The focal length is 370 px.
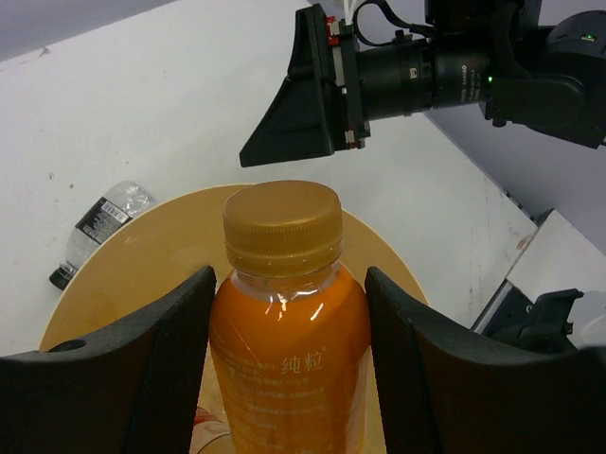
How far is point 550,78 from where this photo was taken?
22.5 cm

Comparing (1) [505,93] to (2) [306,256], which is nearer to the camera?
(2) [306,256]

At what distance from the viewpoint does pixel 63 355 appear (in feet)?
0.218

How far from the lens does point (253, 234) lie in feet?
0.348

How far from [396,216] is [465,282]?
5.63 inches

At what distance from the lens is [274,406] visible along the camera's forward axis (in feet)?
0.384

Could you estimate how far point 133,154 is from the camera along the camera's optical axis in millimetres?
486

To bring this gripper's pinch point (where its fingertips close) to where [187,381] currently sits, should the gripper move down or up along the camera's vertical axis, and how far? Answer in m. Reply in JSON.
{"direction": "down", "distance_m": 0.020}

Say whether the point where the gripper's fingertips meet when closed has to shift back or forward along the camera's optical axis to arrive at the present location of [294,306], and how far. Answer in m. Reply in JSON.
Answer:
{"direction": "back", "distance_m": 0.035}

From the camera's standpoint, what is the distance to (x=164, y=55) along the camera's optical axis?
22.05 inches

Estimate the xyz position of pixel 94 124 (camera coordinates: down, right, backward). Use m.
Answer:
(-0.141, -0.286, -0.487)

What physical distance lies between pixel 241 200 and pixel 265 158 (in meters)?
0.175

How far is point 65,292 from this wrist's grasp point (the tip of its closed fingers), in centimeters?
12.7

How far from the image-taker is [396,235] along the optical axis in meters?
0.550

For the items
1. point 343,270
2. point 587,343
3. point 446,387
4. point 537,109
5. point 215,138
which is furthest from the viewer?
point 215,138

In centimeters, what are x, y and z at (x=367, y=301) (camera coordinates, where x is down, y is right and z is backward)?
(2.6, 2.2, -13.6)

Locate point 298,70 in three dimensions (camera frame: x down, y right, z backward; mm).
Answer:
(-112, -7, -258)

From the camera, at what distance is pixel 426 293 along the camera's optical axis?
1.730 ft

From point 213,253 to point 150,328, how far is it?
19.6cm

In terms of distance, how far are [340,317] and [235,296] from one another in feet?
0.113

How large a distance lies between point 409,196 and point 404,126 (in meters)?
0.139

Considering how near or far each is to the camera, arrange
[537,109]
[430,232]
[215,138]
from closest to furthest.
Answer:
[537,109]
[215,138]
[430,232]

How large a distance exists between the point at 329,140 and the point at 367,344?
17.1 centimetres

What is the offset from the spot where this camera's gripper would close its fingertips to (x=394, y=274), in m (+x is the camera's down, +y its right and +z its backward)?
(0.006, 0.066, -0.100)

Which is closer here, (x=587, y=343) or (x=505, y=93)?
(x=505, y=93)

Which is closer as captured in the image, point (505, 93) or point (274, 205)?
point (274, 205)

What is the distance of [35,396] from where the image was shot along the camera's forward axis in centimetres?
5.1
